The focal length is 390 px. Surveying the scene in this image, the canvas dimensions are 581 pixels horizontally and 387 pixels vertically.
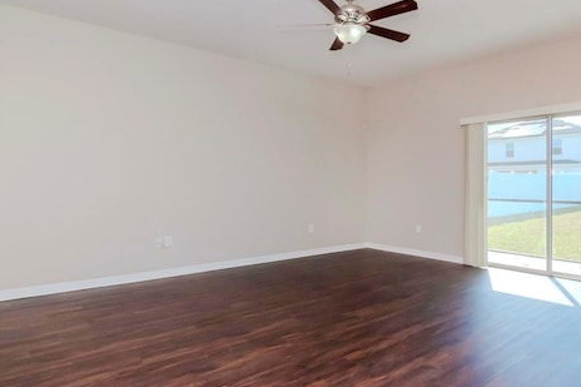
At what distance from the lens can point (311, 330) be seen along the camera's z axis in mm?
3176

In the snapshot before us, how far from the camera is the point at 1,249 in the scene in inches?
156

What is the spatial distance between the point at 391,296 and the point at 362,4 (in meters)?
2.94

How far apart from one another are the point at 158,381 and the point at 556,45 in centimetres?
547

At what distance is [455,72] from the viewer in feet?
18.7

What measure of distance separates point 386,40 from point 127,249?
395 centimetres

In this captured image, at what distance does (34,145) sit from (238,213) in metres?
2.53

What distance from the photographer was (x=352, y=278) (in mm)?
4855

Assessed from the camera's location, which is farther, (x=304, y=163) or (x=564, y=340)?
(x=304, y=163)

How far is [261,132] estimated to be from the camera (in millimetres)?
5773

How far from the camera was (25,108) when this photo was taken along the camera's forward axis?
4.05 metres

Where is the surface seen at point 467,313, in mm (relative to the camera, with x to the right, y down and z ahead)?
(1600, 1079, 3508)

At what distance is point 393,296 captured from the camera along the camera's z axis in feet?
13.4

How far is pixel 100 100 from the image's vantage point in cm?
446

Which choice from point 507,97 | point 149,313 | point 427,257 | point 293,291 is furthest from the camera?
point 427,257

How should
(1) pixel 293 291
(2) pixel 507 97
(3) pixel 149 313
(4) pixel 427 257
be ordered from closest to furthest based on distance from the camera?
(3) pixel 149 313 < (1) pixel 293 291 < (2) pixel 507 97 < (4) pixel 427 257

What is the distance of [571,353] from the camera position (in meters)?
2.69

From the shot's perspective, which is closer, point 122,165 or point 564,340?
point 564,340

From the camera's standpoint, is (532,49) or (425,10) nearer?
(425,10)

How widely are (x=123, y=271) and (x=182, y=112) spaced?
207 cm

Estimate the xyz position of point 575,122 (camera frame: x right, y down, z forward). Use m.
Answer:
(3.52, -0.88, 4.65)

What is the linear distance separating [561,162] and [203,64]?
4.80 metres

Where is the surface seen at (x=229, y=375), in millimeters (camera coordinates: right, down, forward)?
(-370, 1112, 2463)
